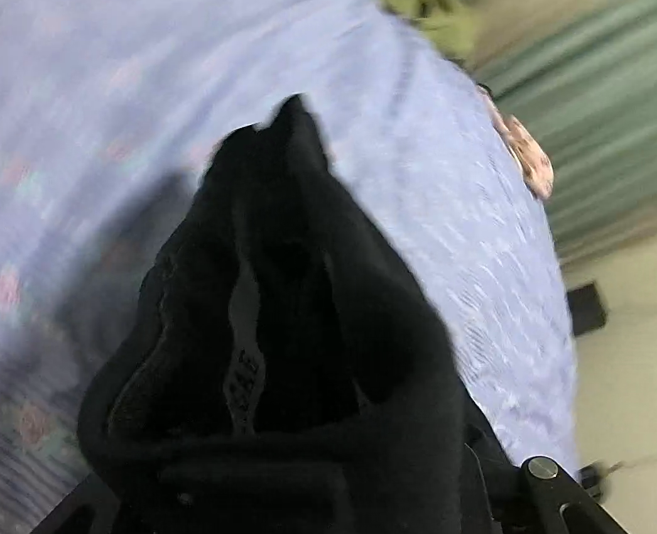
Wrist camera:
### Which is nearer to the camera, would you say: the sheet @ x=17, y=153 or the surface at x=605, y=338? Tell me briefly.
The sheet @ x=17, y=153.

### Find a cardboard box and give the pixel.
There isn't a cardboard box in this view.

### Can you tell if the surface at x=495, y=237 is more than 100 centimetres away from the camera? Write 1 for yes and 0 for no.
0

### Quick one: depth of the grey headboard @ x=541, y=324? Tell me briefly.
I don't see any grey headboard in this image.

